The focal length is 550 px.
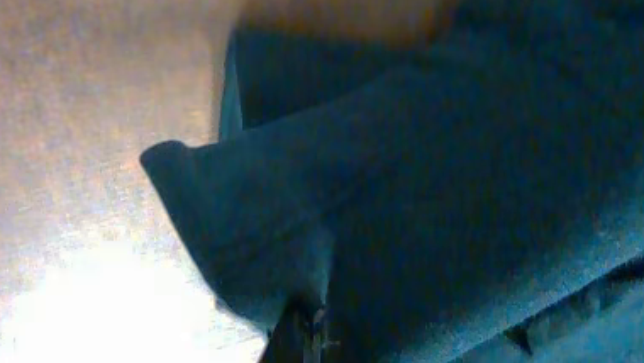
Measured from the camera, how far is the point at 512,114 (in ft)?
0.526

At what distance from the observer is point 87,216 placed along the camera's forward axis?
19.2 cm

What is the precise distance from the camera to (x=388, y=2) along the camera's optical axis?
0.165 metres

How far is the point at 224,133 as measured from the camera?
0.177 m

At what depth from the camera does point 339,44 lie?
0.557 feet

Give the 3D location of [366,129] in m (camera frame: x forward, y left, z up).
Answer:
(0.161, -0.013, 0.015)

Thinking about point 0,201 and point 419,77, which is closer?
point 419,77

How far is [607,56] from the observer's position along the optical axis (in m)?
0.161

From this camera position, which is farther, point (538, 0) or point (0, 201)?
point (0, 201)

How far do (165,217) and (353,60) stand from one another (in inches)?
3.35

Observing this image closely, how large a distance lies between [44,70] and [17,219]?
56 millimetres

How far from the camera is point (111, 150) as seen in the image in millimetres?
182

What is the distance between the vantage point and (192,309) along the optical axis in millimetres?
210

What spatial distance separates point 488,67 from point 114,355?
17.4cm

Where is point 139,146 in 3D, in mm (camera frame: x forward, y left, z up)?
(182, 61, 12)

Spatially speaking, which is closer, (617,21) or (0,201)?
(617,21)

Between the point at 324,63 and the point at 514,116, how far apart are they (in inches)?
2.32

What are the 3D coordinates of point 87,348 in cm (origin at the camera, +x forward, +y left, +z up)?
(21.6, 9.0, -6.4)

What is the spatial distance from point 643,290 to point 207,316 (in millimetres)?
159

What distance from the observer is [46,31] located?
166mm
